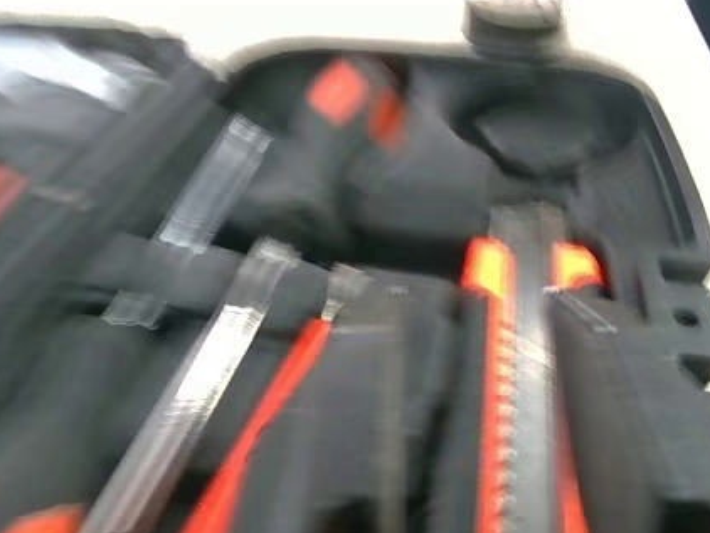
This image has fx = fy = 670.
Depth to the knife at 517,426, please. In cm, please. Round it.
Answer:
9cm.
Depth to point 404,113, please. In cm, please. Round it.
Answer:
21cm.
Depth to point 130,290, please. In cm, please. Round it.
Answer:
15cm.
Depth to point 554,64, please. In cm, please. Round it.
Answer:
22cm.
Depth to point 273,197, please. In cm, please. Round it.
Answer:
17cm.
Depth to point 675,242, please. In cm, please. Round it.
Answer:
13cm.
